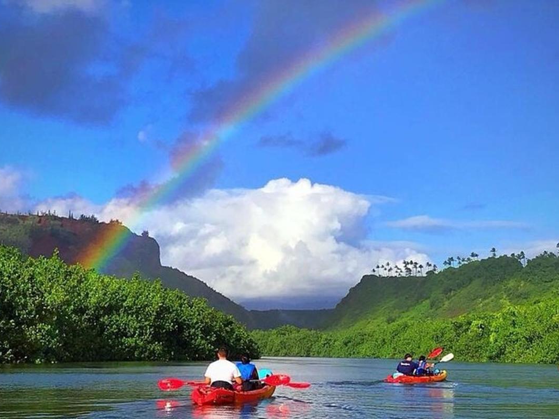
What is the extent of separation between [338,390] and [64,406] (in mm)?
19058

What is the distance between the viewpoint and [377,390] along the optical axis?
1671 inches

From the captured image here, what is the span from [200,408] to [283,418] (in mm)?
3613

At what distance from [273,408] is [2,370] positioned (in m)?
34.3

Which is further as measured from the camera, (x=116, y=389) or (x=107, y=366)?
(x=107, y=366)

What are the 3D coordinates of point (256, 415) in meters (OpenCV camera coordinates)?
(-0.79, 7.06, 25.88)

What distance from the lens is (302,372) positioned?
248 feet

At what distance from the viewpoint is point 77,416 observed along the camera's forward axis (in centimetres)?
2404

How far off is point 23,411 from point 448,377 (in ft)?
142

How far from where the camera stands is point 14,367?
6246 cm

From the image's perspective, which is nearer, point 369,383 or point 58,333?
point 369,383

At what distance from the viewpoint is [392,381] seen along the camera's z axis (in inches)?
1876

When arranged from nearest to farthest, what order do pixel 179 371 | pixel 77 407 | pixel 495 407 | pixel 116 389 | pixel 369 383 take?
pixel 77 407, pixel 495 407, pixel 116 389, pixel 369 383, pixel 179 371

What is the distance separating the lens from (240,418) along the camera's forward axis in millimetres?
24583

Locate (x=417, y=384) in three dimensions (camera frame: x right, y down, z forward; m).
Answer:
(8.50, 10.76, 46.41)

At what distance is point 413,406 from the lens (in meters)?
32.0

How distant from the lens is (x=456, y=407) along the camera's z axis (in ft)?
104

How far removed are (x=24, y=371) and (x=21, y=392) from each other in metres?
23.2

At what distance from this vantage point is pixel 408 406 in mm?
31792

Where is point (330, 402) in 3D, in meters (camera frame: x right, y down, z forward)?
(2.28, 8.58, 33.59)

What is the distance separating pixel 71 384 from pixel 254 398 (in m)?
15.8

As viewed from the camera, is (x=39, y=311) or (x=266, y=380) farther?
(x=39, y=311)

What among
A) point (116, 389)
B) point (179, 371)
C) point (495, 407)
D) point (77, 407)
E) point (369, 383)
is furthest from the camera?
point (179, 371)
